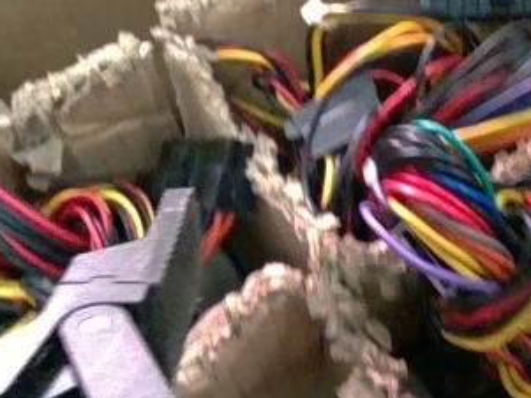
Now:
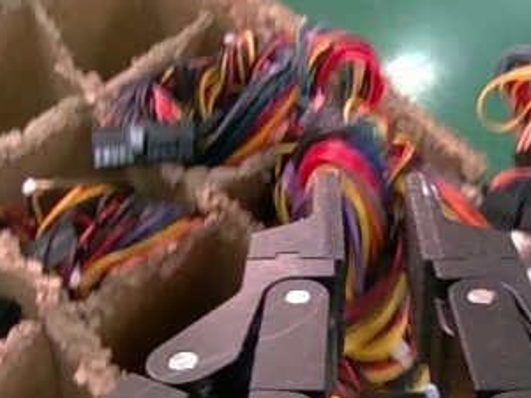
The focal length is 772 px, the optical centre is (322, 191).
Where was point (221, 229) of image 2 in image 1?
out of view
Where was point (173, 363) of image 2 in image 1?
on the gripper
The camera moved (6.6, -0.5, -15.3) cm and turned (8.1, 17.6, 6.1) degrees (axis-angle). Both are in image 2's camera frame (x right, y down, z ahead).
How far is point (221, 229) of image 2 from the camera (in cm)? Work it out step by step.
Same point in image 1: out of view, so can't triangulate
Estimated depth ~ 36.1 cm
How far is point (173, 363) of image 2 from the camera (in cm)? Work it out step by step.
Same point in image 1: it moves with the camera, so can't triangulate
Estimated depth ~ 10.5 cm
